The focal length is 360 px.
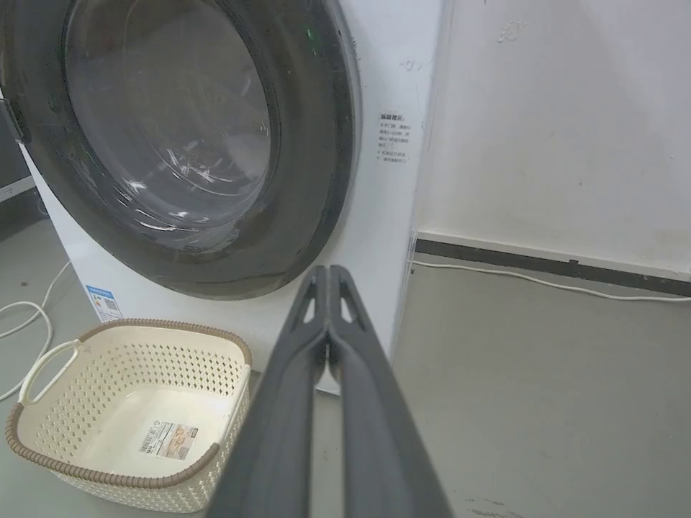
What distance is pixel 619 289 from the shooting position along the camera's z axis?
909mm

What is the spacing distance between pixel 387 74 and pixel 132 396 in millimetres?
663

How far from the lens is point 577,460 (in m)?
0.568

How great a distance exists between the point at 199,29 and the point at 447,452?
0.679 metres

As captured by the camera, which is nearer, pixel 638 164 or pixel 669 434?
pixel 669 434

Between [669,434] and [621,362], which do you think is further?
[621,362]

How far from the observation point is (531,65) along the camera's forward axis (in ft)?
2.381

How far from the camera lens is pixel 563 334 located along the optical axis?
793 mm

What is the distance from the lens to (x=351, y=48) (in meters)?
0.305

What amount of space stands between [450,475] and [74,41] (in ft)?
2.584

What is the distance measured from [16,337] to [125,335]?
39.7 cm

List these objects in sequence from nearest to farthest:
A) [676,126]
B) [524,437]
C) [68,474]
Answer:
[68,474]
[524,437]
[676,126]

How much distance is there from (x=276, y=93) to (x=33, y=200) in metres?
1.328

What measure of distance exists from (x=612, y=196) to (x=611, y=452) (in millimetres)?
543

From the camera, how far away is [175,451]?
1.760 feet

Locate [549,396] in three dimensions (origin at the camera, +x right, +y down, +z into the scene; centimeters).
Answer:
(37.2, 25.1, 66.3)

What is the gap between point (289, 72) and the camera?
0.303m

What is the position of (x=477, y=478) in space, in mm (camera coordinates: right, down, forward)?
(200, 332, 542)

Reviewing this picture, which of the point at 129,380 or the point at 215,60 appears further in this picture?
the point at 129,380

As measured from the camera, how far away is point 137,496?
0.401 meters

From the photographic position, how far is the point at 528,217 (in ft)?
2.929

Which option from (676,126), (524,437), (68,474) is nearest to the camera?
(68,474)

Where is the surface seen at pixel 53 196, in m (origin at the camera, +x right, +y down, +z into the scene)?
(-0.483, -0.103, 0.536)
